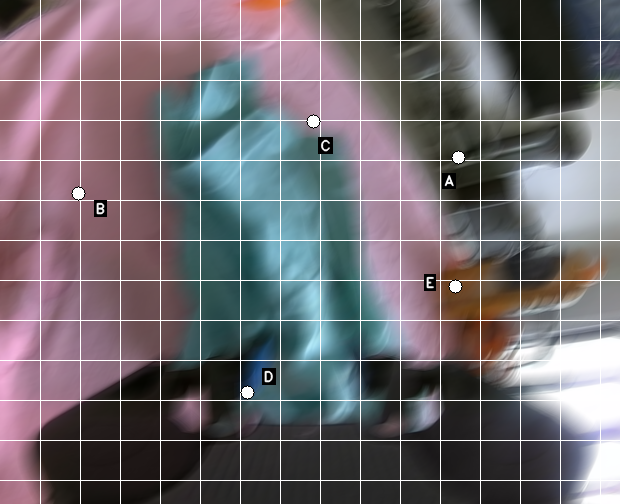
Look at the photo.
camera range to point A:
184.5 cm.
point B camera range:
10.3 cm.
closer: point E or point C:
Point C.
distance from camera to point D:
9.7 cm.
